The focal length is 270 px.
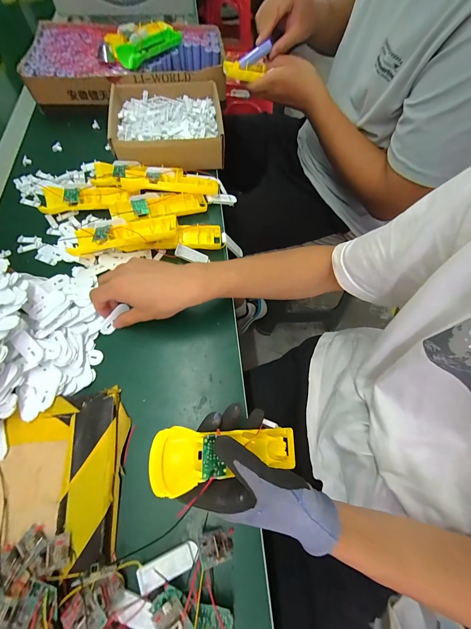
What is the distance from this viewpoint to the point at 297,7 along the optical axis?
0.454m

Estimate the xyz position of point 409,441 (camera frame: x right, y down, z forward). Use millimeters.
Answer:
(217, 159, 333)

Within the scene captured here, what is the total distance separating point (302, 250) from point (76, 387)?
1.172 feet

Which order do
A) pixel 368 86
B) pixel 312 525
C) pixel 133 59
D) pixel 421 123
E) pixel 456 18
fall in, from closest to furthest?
pixel 312 525, pixel 456 18, pixel 421 123, pixel 368 86, pixel 133 59

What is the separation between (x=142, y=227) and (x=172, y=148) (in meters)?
0.184

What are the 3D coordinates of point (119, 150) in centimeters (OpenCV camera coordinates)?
(-20.3, -28.5, 46.5)

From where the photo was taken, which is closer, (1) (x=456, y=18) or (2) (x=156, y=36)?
(1) (x=456, y=18)

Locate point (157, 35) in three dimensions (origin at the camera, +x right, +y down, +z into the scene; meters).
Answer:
(-0.165, -0.589, 0.563)

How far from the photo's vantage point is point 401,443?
338mm

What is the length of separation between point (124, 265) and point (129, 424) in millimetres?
192

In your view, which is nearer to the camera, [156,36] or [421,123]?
[421,123]

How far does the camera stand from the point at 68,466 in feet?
0.942

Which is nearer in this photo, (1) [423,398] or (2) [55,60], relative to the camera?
(1) [423,398]

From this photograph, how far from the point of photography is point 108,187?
18.28 inches

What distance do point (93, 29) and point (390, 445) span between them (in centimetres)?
96.4

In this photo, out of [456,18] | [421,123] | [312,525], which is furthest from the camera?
[421,123]

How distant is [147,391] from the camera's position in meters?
0.342

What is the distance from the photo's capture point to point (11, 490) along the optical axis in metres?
0.276

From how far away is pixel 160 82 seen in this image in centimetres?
53.9

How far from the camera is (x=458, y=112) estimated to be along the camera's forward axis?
0.347 metres

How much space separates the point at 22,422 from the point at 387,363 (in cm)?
43.6

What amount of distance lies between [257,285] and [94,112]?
21.86 inches

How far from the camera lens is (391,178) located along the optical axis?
0.447m
